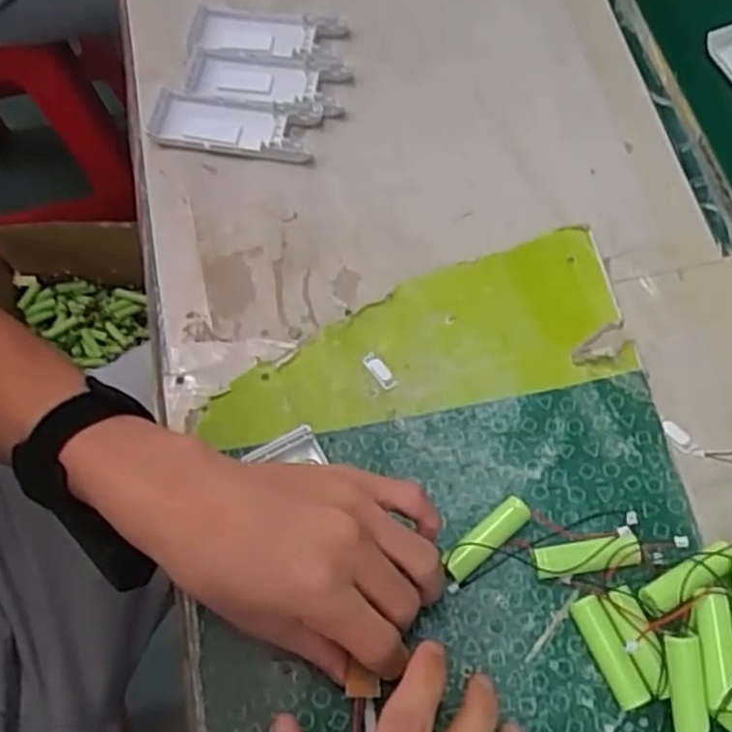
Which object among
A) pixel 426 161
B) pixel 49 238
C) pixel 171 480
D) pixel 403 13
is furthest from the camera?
pixel 49 238

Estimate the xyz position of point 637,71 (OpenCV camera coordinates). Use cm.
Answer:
(17.3, -18.7, 47.3)

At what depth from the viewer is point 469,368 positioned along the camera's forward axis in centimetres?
40.3

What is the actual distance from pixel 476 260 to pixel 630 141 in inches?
5.13

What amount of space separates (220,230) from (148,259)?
0.05m

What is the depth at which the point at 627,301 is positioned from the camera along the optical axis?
413mm

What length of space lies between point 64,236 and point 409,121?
729mm

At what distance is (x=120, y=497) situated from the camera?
12.46 inches

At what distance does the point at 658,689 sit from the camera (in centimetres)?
31.9

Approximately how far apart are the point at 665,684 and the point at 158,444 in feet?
0.80

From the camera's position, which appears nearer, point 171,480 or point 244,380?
point 171,480

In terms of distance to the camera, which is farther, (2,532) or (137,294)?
(137,294)

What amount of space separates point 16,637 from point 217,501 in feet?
0.97

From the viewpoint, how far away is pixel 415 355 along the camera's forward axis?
0.41 meters

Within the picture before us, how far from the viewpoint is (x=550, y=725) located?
0.33 metres

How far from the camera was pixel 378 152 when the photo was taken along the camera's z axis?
18.40 inches

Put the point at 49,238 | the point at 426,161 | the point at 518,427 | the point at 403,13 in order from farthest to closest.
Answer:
the point at 49,238
the point at 403,13
the point at 426,161
the point at 518,427

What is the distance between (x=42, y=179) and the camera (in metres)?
1.45

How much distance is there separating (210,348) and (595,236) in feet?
0.75

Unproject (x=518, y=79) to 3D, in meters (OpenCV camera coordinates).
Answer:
(0.098, -0.184, 0.479)

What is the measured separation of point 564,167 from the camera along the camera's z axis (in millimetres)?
453

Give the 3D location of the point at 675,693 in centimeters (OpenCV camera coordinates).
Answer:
(13.0, 13.8, 31.2)

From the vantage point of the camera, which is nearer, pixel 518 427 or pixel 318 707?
pixel 318 707
